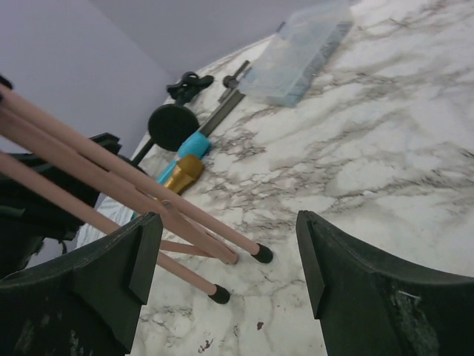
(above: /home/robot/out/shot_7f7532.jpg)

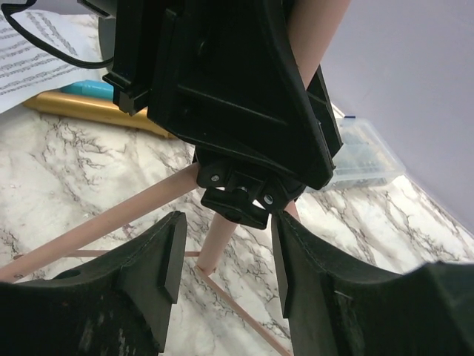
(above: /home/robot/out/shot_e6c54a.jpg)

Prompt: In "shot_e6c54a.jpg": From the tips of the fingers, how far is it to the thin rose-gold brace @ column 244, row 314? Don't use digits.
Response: twenty-one centimetres

